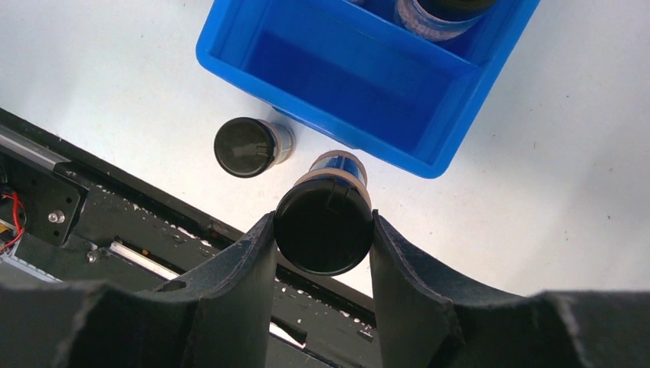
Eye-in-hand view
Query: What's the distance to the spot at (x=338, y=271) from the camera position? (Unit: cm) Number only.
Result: 13.6
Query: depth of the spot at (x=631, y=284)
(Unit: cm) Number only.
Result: 32.6
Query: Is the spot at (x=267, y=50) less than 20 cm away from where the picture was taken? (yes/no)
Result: no
